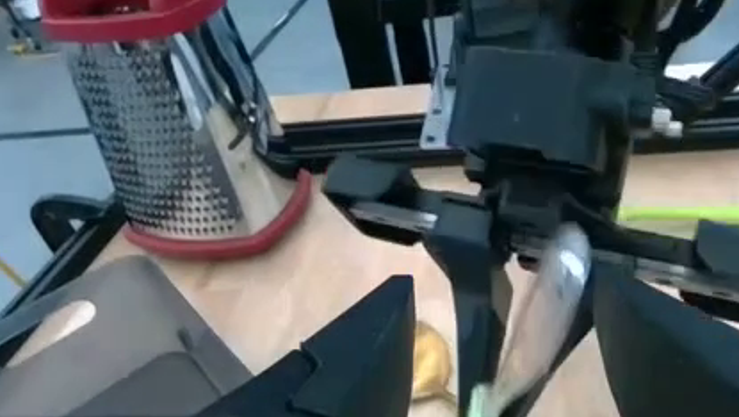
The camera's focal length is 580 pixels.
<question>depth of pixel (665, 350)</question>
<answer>Roughly 7.4 cm</answer>
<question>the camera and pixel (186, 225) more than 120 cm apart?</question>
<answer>No</answer>
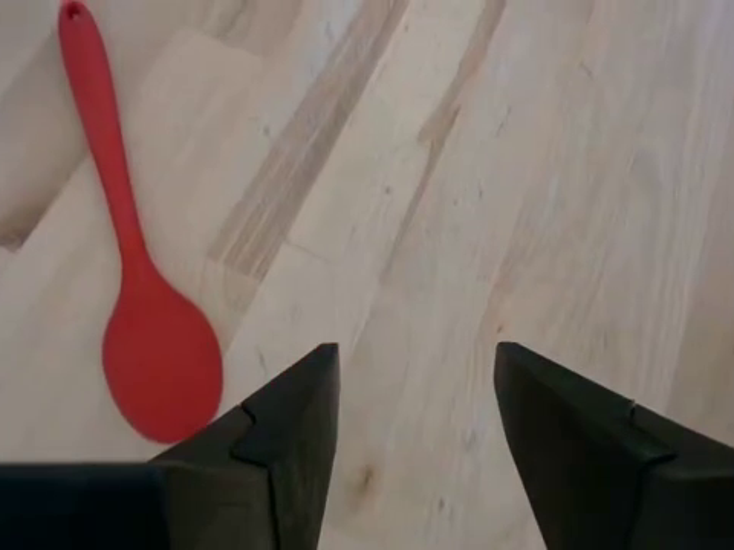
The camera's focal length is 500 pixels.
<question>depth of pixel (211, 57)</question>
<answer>Roughly 23.2 cm</answer>
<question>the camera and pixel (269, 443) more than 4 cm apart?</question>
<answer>Yes</answer>
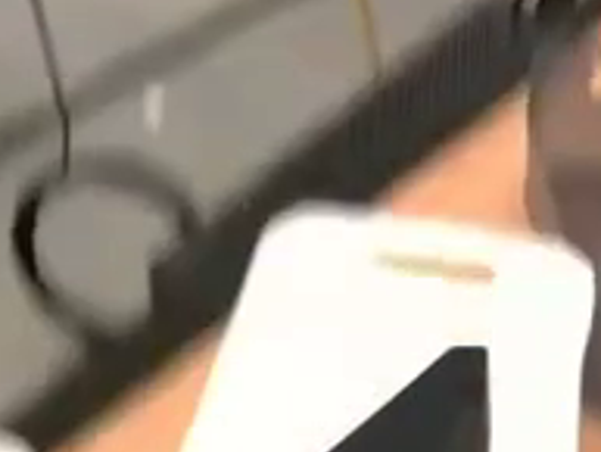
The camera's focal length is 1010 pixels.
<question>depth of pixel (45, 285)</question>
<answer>Roughly 160.8 cm</answer>
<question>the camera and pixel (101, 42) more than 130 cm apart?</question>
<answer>Yes</answer>
